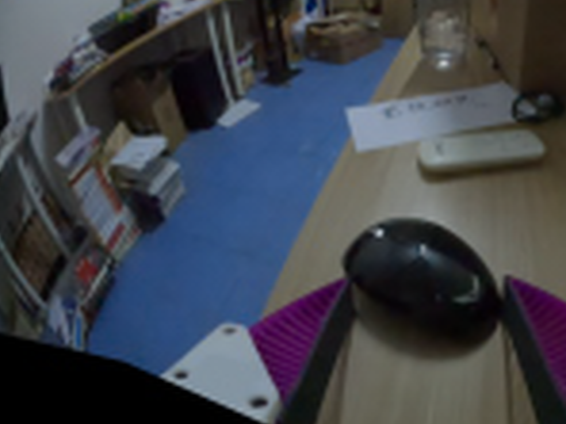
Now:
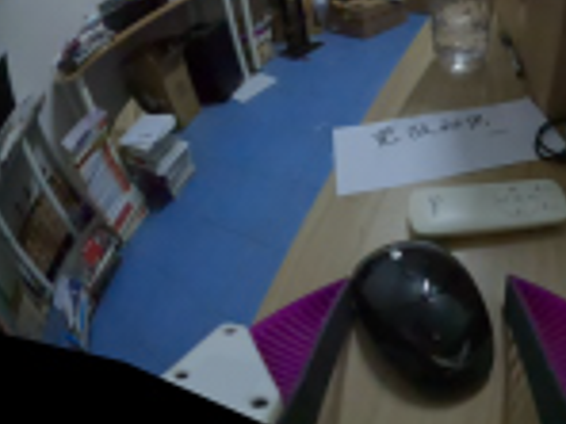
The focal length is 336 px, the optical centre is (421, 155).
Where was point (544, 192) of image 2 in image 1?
[524, 137]
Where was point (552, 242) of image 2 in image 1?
[534, 172]
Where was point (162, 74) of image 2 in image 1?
[150, 98]
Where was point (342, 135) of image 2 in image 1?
[354, 114]
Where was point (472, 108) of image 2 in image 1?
[458, 90]
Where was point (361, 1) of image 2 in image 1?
[338, 28]
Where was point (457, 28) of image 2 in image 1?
[441, 32]
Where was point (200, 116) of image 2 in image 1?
[187, 142]
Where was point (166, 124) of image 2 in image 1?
[158, 144]
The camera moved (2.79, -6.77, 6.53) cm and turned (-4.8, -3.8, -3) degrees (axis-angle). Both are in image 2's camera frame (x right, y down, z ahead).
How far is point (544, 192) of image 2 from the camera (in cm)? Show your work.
Match in image 1: (524, 137)
Lens distortion: too large to triangulate
Depth by eye ≈ 24.9 cm
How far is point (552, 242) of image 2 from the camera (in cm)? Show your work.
Match in image 1: (534, 172)
Lens distortion: too large to triangulate
Depth by eye ≈ 23.1 cm
